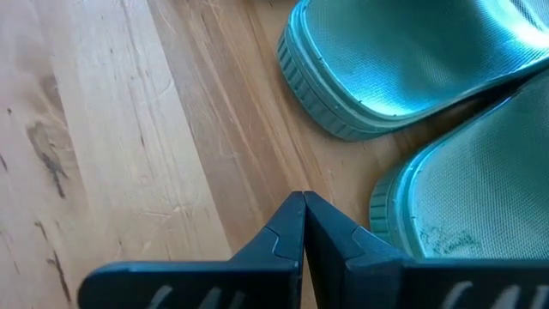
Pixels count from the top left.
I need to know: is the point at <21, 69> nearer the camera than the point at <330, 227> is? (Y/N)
N
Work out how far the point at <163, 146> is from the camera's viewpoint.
0.121 m
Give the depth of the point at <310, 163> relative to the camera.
0.142 m
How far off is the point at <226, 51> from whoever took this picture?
0.144 m
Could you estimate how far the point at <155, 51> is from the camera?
0.131 m
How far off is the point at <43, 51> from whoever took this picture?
0.115 m
